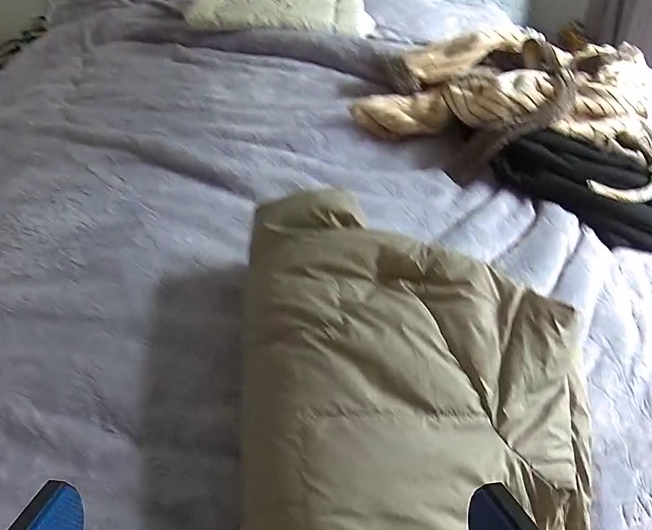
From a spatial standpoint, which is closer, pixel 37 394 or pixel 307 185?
pixel 37 394

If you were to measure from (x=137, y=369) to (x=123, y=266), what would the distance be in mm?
150

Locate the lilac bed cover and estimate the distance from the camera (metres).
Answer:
(5, 304), 0.454 metres

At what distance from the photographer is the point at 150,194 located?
0.61 metres

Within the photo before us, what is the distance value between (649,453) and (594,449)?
0.264ft

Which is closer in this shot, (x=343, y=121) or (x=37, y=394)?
(x=37, y=394)

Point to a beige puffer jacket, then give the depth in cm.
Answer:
(391, 410), 29.1 cm

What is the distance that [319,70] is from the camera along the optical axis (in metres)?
0.97

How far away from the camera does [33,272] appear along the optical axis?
0.49 m

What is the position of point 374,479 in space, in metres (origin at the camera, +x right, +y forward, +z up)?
(0.031, 0.257, -0.127)

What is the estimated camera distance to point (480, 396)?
305 millimetres

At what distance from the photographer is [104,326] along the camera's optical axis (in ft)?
1.46

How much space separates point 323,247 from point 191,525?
0.811 feet

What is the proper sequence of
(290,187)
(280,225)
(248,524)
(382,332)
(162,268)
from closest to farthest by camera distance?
(248,524)
(382,332)
(280,225)
(162,268)
(290,187)

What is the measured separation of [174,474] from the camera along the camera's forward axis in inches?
13.46

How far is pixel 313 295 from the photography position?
352 mm

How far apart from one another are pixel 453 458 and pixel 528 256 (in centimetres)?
37.5

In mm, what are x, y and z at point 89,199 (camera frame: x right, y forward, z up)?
(-331, 604, 105)

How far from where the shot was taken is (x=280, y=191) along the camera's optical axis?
2.074ft
